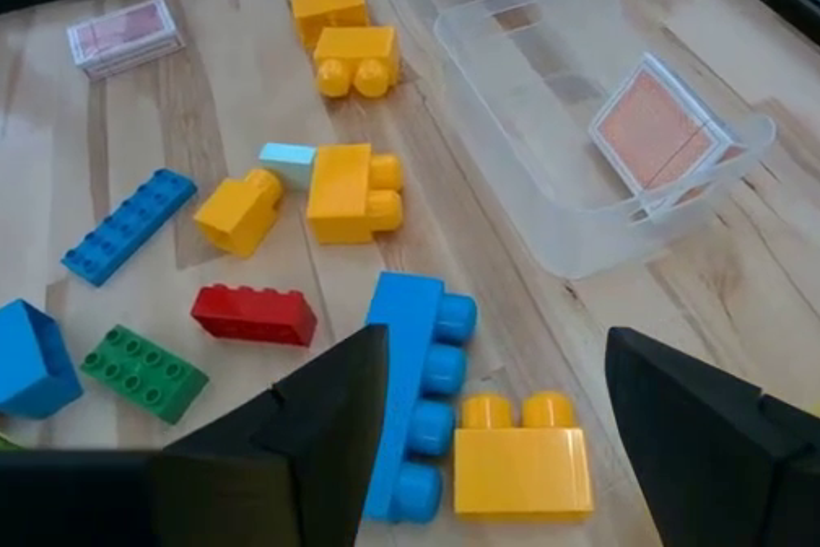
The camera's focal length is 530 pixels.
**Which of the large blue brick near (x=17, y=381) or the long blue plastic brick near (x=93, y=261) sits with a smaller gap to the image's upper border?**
The long blue plastic brick

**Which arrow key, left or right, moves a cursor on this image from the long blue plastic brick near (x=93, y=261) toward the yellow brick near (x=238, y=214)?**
Right

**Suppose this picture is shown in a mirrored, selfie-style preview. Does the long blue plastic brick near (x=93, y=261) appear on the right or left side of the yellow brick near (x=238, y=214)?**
Right

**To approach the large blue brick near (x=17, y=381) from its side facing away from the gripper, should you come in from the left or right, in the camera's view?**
Left

